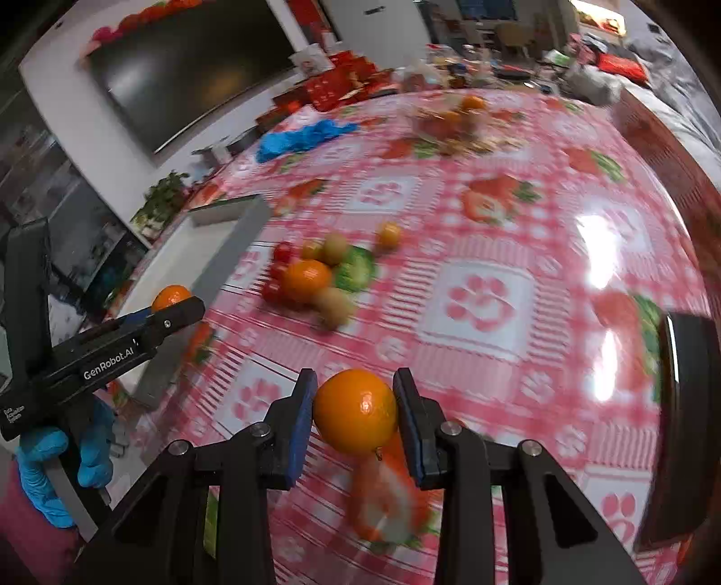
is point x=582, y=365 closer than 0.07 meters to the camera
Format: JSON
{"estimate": false}
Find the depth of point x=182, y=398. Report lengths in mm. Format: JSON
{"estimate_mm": 223}
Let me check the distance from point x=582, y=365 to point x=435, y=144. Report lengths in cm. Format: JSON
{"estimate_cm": 32.3}
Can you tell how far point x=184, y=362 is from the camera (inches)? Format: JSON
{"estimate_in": 9.9}
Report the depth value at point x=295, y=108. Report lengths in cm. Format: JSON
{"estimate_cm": 151.3}
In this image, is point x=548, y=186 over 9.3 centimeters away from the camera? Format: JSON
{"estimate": true}
